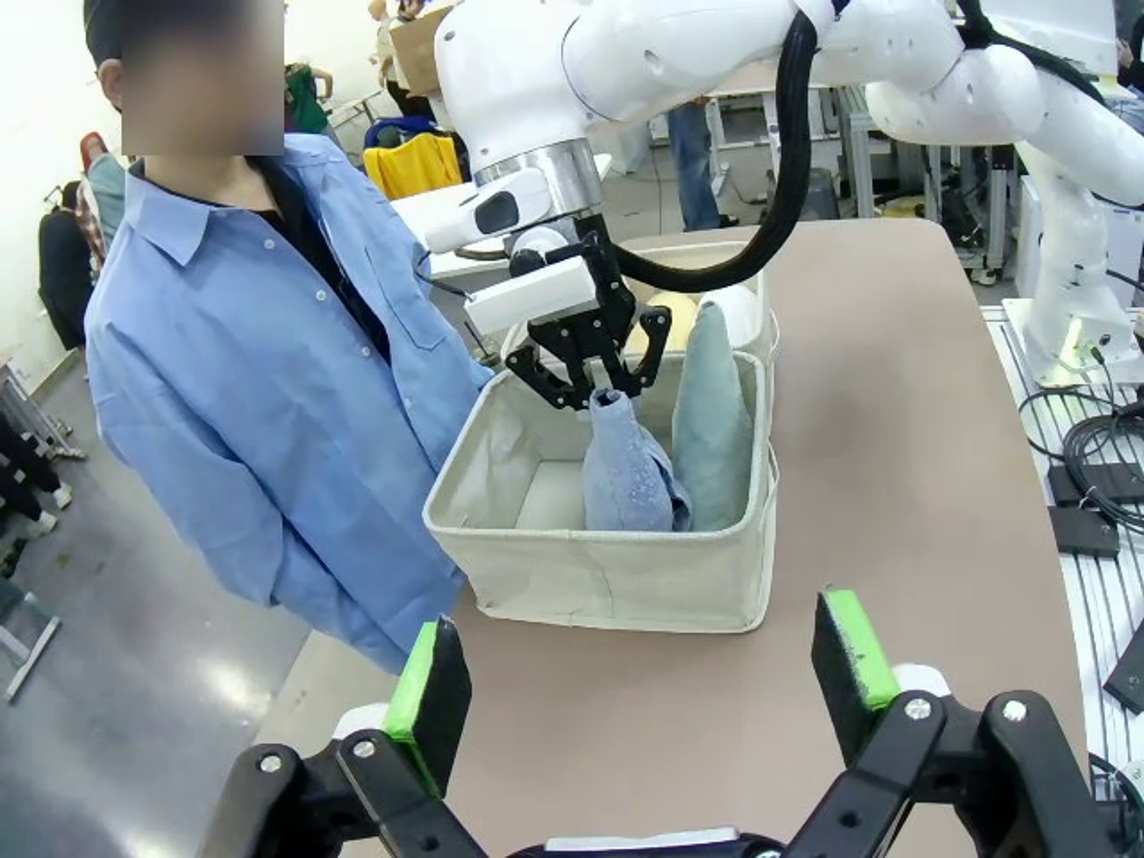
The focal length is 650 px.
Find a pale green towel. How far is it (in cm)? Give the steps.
Location: (715, 420)
Opposite edges: (674, 416), (753, 416)
Size in the image = 753 - 674 = 79 px
Physical size ≈ 6.9 cm
Distance from the camera = focal length * physical size / size in the image = 650 * 6.9 / 79 = 56.8 cm
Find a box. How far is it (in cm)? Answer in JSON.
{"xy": [608, 580], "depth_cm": 51.8}
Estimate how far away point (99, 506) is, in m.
2.80
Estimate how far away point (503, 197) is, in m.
0.39
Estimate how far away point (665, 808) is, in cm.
43.7
